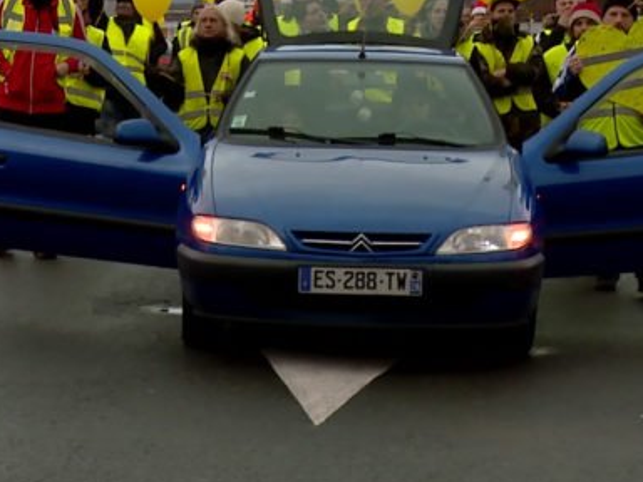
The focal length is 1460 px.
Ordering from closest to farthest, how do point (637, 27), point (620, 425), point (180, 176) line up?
point (620, 425), point (180, 176), point (637, 27)

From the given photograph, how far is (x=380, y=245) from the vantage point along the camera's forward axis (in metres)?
6.45

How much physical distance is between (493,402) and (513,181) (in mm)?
1163

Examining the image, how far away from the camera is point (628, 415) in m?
6.24

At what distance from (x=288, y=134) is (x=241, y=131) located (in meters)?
0.25

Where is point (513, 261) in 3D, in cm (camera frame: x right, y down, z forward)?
(85, 9, 655)

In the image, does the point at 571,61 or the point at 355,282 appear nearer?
the point at 355,282

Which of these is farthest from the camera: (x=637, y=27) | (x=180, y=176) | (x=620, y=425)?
(x=637, y=27)

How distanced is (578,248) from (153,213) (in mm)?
2193

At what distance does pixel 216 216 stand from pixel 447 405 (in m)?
1.34

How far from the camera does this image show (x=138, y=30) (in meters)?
10.4

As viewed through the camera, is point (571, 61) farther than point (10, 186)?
Yes

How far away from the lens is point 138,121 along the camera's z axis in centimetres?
762

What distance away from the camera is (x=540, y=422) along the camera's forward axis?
20.0 ft

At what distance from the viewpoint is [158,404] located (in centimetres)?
624

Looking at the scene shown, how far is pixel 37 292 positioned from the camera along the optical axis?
8.94 metres

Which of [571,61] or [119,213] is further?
[571,61]

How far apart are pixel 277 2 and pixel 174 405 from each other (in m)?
4.34

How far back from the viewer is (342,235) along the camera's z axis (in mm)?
6454

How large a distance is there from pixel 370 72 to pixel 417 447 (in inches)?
113

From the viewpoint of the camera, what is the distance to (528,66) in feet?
33.4

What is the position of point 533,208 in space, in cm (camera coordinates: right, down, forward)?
(99, -16, 691)

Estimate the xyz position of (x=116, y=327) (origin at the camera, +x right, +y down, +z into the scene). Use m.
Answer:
(-1.10, 0.46, 7.84)
